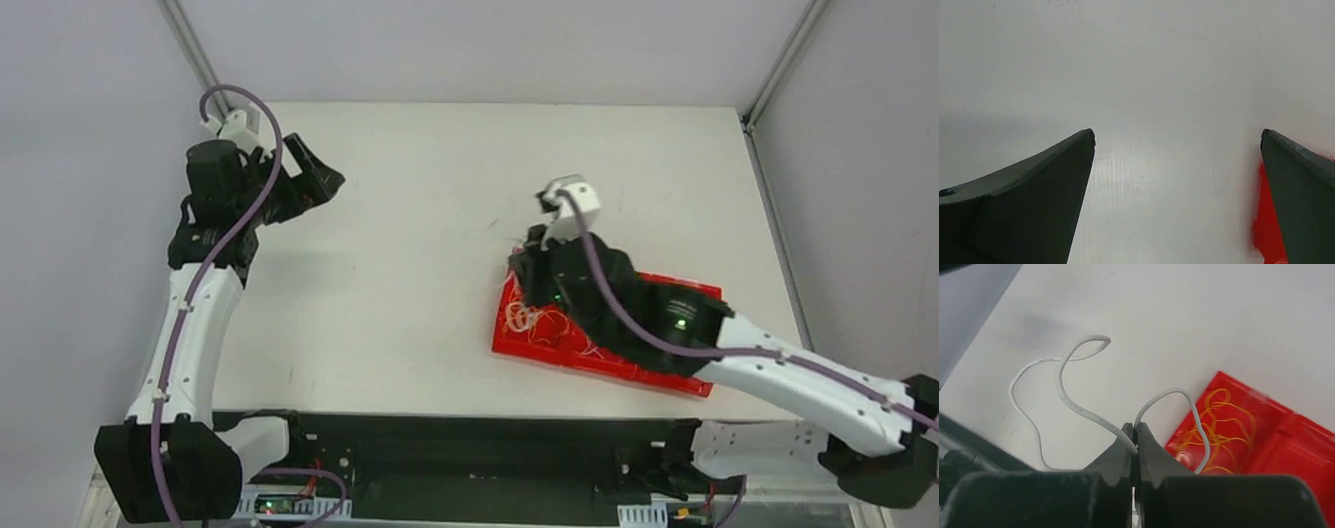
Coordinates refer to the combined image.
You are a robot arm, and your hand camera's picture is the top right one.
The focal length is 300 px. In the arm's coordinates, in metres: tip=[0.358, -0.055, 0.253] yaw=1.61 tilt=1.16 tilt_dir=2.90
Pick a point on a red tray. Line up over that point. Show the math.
Red tray: at (1271, 236)
Where the gripper would land: (1069, 149)
Offset right in the picture: about 0.283 m
Offset up in the picture: about -0.122 m
Picture right, in the arm's axes = (cos(yaw), sin(yaw)) = (cos(1.61), sin(1.61)) = (-0.039, 0.999)
Picture up, in the arm's axes = (-sin(yaw), cos(yaw)) = (-0.999, -0.039)
Move = offset right * picture right + offset up * picture up = 0.283 * (-0.039, 0.999) + (-0.122) * (-0.999, -0.039) = (0.111, 0.287) m
Goal = tip + move = (0.358, -0.055) + (0.111, 0.287) = (0.469, 0.232) m
Distance to move = sqrt(0.111^2 + 0.287^2) = 0.308 m
Lined up to begin with (within 0.02 m)? 0.308 >= 0.02, so no
